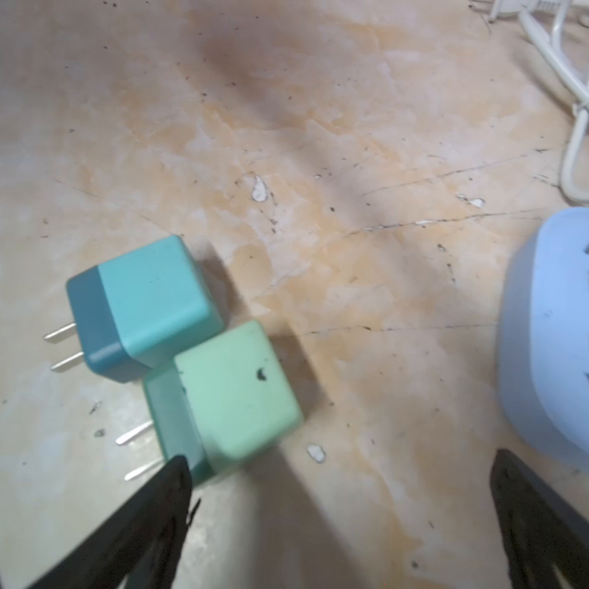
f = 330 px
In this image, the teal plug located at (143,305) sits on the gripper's left.
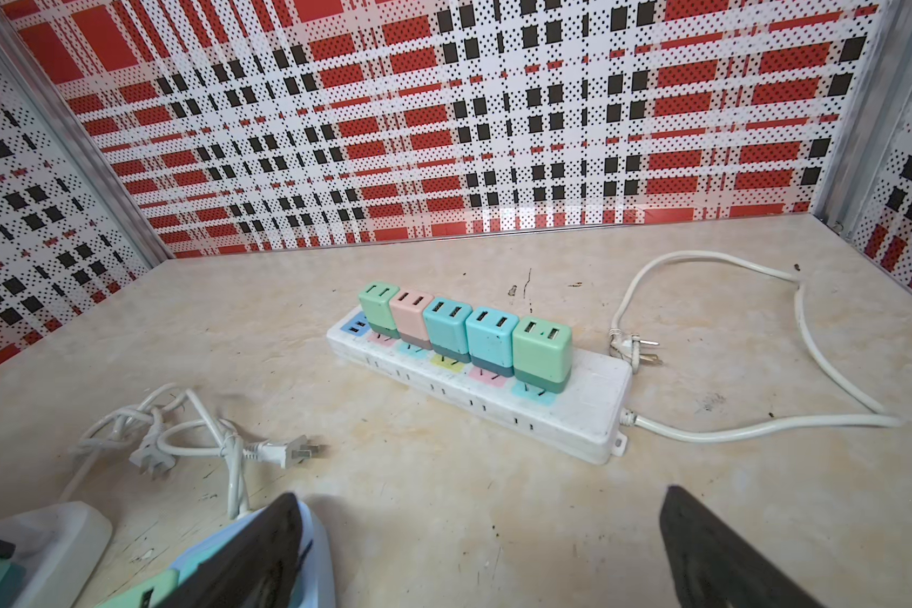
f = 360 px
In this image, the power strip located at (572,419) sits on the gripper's right.
